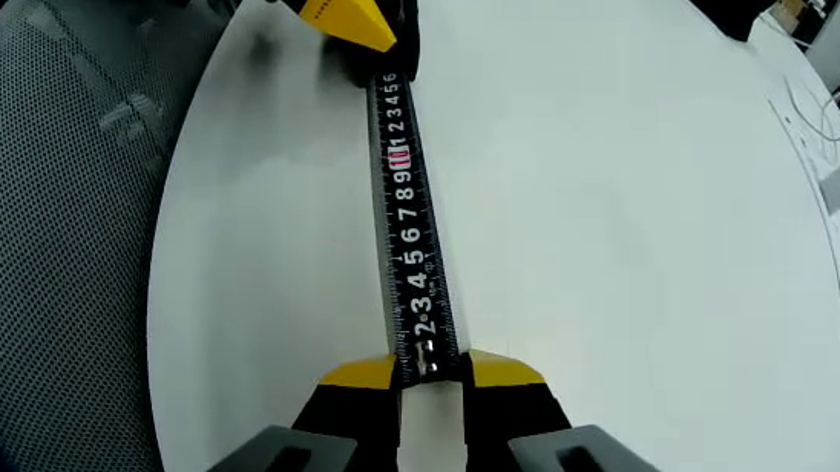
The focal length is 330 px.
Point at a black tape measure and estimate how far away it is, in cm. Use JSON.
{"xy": [417, 299], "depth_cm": 12.5}
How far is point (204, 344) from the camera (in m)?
0.127
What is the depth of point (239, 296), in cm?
13.8
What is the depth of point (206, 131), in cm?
18.7
